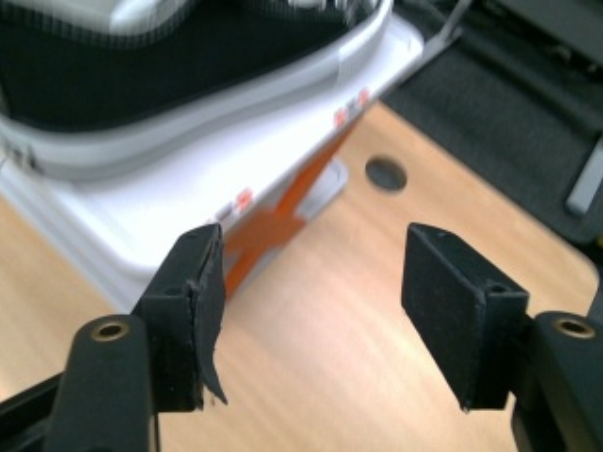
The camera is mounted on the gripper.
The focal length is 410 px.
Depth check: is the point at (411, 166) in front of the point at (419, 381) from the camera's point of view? no
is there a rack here yes
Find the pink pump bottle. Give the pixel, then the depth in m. I can't spot any pink pump bottle.
